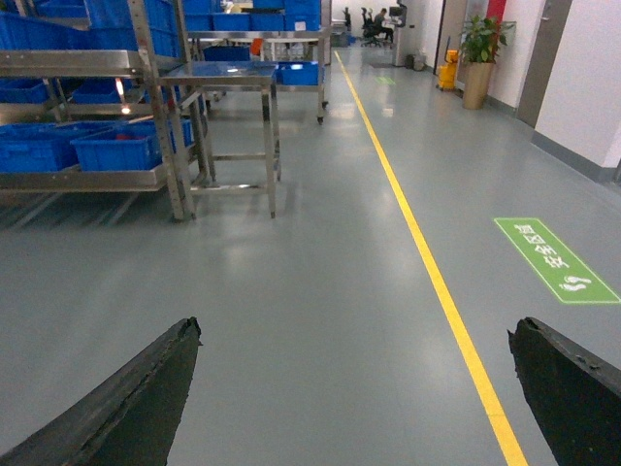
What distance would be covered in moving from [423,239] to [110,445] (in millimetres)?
2126

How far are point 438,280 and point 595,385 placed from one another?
5.856 ft

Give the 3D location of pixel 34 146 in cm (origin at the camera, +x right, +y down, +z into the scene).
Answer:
(-140.9, -47.4, 193.6)

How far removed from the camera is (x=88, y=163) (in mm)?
1951

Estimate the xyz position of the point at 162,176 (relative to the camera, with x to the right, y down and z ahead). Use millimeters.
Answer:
(-822, -345, 2069)

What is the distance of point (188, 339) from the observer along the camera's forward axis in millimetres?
93

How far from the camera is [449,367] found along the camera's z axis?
135.4cm

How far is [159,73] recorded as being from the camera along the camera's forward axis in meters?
2.069

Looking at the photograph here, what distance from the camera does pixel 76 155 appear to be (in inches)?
84.05

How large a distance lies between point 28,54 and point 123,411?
2.157m

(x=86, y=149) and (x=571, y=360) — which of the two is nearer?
(x=571, y=360)

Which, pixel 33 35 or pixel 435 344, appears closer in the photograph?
pixel 435 344

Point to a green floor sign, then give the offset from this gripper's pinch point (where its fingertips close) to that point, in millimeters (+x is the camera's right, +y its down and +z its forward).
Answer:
(555, 258), offset (1173, 65, 1833)

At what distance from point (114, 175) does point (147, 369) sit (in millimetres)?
2152

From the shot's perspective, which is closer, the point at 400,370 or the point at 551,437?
the point at 551,437

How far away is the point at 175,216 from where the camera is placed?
2252mm

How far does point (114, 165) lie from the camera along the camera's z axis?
1962mm

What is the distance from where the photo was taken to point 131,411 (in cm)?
6.9
